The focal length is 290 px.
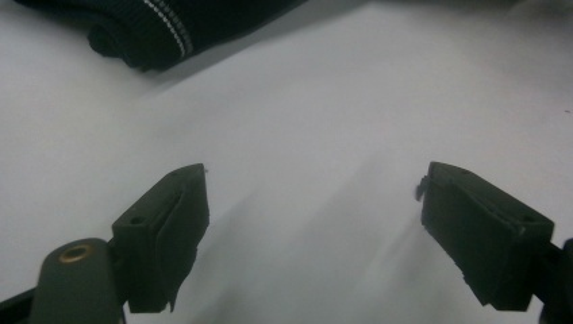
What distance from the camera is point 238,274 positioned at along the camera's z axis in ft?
0.36

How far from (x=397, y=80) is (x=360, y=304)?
11.9 cm

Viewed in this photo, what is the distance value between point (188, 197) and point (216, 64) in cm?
10.7

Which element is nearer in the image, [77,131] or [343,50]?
[77,131]

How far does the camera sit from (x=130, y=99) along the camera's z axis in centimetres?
15.2

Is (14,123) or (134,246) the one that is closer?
(134,246)

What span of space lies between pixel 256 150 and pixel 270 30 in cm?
9.0

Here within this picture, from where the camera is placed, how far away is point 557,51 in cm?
18.2

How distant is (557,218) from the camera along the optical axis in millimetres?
109

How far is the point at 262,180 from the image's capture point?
0.427 feet

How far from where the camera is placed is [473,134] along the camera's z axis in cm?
14.7

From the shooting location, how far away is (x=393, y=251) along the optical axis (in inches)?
4.59

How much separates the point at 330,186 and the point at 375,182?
0.067ft

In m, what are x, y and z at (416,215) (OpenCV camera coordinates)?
(0.054, 0.022, 0.122)

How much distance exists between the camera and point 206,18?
15.3 centimetres

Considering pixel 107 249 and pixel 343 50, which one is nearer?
pixel 107 249

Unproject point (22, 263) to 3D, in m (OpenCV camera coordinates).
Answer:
(-0.099, 0.038, 0.109)
